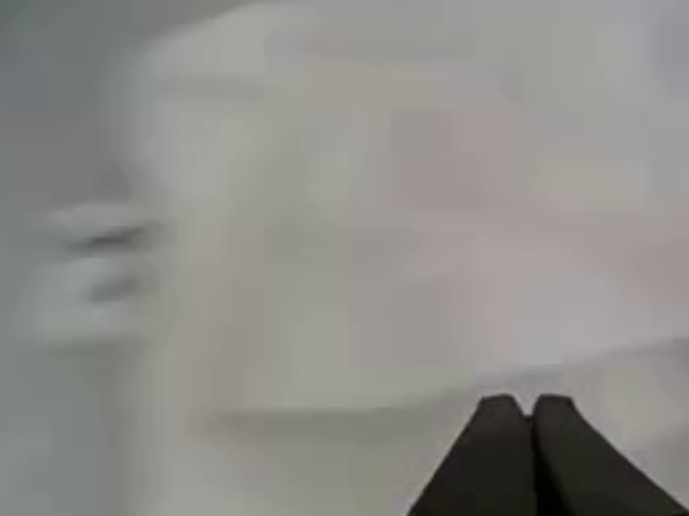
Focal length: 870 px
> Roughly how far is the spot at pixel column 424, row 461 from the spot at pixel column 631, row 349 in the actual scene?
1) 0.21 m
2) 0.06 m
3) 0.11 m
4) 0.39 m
2
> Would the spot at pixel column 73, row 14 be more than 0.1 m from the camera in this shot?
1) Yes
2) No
1
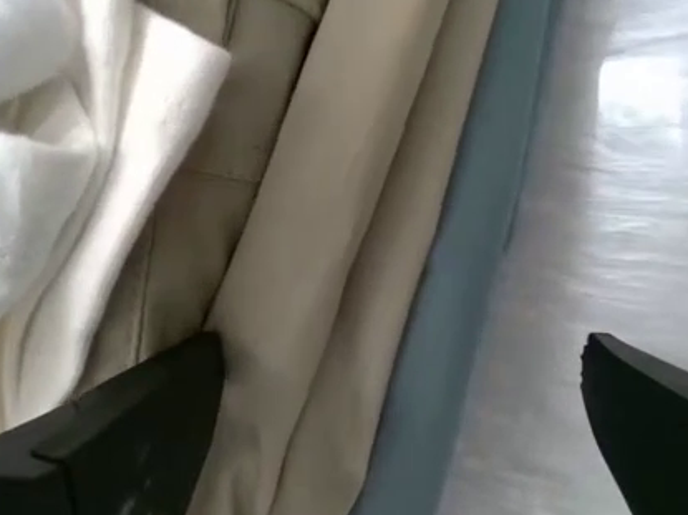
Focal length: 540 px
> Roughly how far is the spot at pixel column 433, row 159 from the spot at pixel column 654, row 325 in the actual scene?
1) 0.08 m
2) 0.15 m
1
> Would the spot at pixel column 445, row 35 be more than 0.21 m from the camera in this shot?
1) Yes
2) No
2
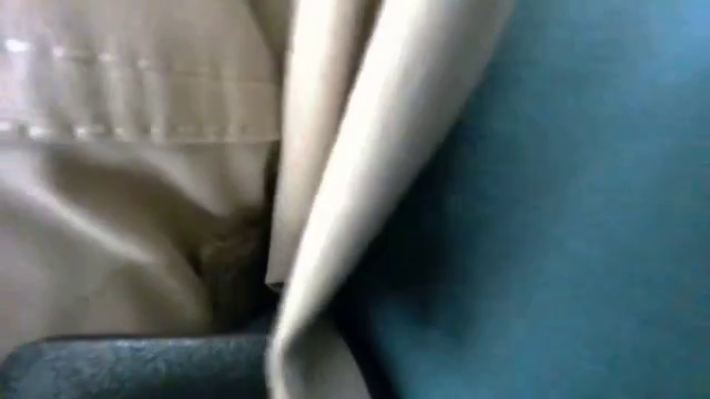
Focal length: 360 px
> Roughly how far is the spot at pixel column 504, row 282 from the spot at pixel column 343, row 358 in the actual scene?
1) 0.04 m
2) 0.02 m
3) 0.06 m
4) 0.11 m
1
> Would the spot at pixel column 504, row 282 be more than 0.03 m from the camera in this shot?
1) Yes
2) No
1
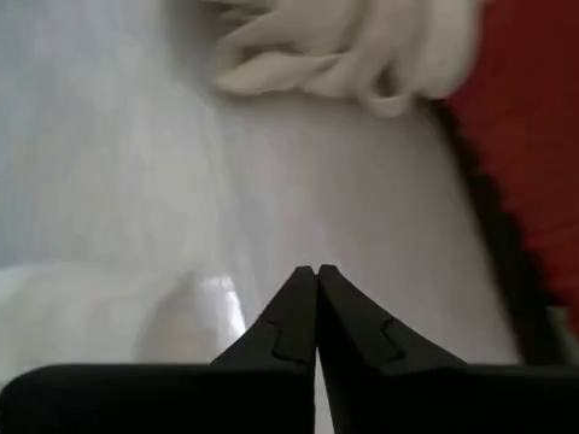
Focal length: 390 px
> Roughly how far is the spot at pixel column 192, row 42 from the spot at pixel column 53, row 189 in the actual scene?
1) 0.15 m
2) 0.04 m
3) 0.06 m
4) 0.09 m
1
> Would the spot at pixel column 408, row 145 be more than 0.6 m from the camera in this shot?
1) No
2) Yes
1
